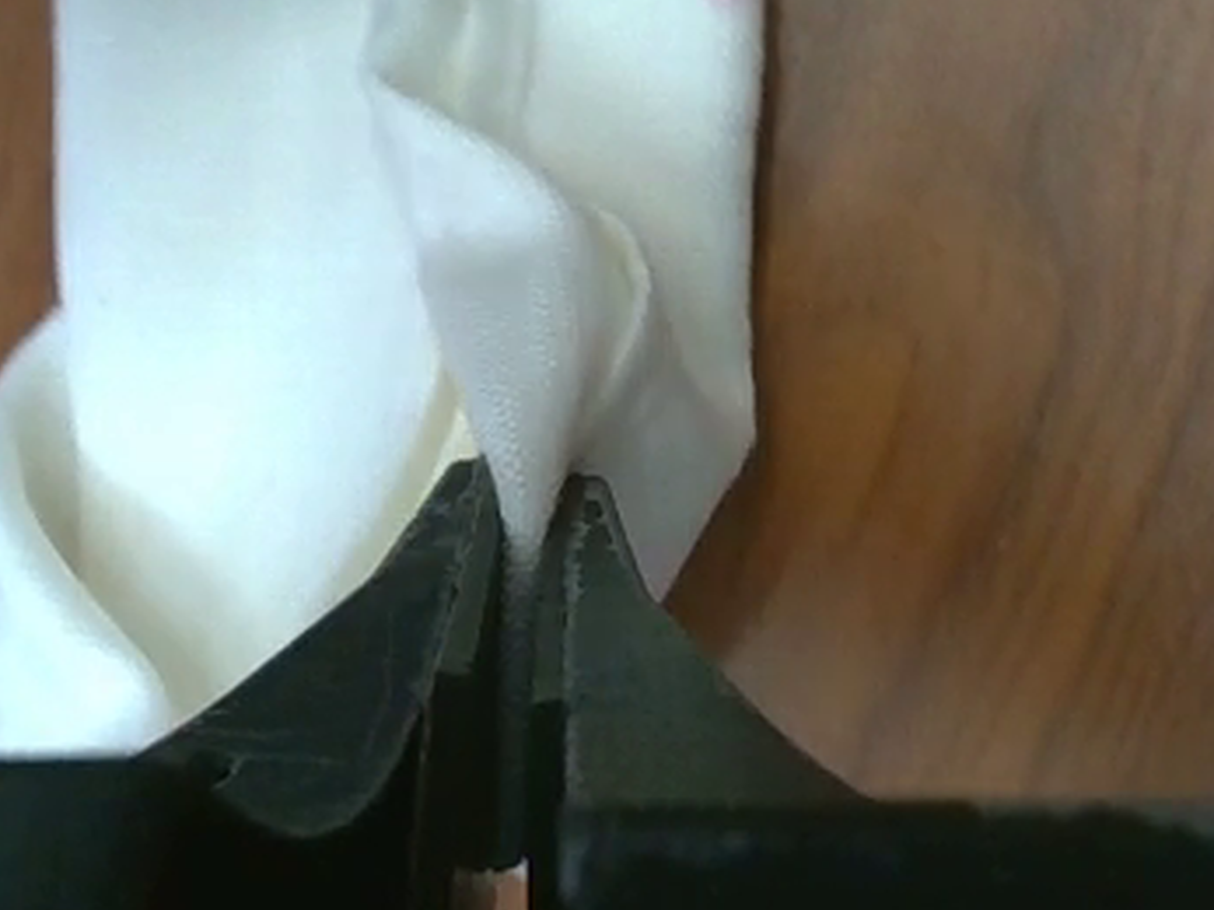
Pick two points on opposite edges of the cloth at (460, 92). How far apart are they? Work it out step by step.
True span ≈ 10.5 cm
Edges: (58, 69), (756, 110)
Span in the image = √((756 - 58)² + (110 - 69)²) = 699 px
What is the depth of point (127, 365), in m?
0.207
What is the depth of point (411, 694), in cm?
8.5
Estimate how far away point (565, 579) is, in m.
0.108
